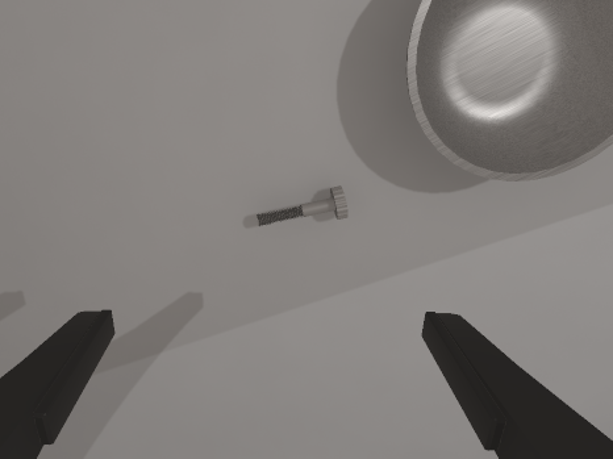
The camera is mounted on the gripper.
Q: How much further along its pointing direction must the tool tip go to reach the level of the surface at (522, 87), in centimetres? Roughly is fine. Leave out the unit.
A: 10
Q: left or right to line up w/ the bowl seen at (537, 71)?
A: right
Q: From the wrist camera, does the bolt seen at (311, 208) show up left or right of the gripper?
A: right
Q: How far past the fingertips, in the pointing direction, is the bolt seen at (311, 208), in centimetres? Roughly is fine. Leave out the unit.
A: 9
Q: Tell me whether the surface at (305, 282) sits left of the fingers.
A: No.
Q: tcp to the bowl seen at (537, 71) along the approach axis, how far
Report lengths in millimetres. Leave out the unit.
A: 98
